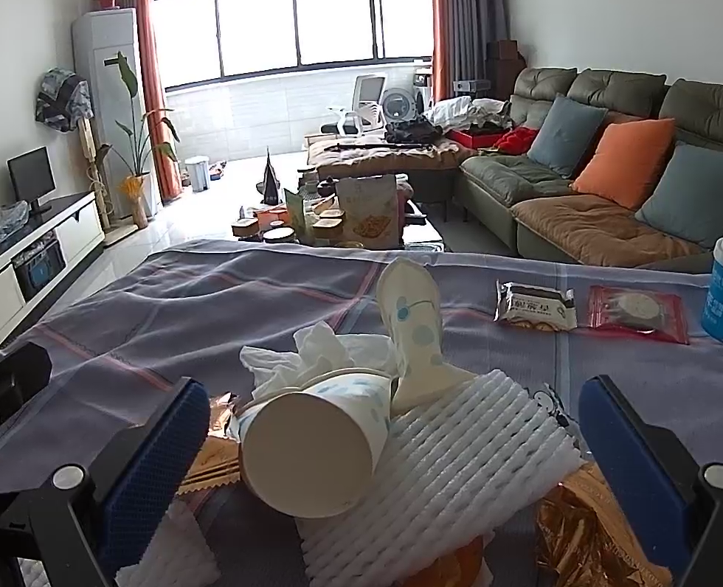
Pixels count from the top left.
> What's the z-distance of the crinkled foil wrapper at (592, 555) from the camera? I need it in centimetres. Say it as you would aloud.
fourteen centimetres
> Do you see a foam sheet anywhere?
yes
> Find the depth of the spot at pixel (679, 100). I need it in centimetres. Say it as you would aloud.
one hundred forty-one centimetres
